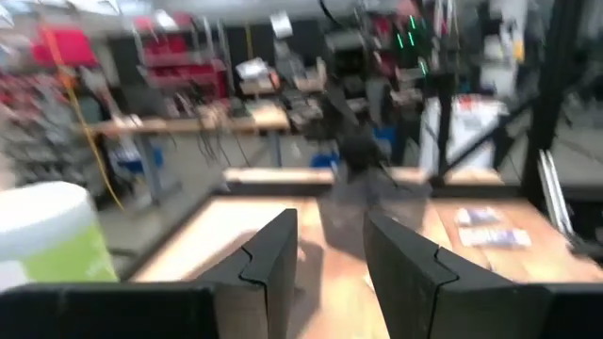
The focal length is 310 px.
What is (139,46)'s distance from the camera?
4.489 m

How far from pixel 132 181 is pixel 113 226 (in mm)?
747

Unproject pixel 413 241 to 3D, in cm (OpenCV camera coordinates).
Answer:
(2.8, 1.8, 7.8)

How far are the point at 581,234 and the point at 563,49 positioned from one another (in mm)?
327

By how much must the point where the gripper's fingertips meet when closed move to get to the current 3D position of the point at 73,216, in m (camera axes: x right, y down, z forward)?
(-0.226, 0.022, 0.174)

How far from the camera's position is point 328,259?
1.692 feet

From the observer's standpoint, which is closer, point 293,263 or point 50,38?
point 293,263

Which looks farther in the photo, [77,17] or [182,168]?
[77,17]

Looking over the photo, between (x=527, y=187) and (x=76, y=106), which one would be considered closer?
(x=527, y=187)

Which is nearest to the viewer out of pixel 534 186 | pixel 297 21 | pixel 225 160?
pixel 534 186

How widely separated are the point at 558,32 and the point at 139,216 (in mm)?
2852

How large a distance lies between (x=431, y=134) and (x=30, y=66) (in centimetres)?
304.7

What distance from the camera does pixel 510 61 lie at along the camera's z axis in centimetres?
350.8

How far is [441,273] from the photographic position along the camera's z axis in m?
0.061

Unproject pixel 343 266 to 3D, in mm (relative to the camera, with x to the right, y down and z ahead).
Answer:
(64, 154, 494)

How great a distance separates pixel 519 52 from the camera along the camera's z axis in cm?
346.9

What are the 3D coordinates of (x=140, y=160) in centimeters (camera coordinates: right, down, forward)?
(-150.5, -10.9, 280.1)

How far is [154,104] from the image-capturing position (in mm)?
2386

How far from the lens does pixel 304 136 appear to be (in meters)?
0.411

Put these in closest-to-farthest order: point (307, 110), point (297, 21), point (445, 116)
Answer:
point (307, 110)
point (445, 116)
point (297, 21)

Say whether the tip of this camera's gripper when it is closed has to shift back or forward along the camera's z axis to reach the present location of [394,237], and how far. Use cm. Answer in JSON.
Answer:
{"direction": "back", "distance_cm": 2.9}

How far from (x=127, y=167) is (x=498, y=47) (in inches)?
169.92

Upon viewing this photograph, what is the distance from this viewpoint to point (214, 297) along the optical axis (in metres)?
0.037

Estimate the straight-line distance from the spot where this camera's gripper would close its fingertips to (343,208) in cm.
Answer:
50.2

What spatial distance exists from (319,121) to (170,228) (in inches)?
16.01

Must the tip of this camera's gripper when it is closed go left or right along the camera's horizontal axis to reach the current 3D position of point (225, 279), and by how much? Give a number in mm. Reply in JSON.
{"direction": "left", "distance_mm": 26}

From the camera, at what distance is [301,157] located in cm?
312.0
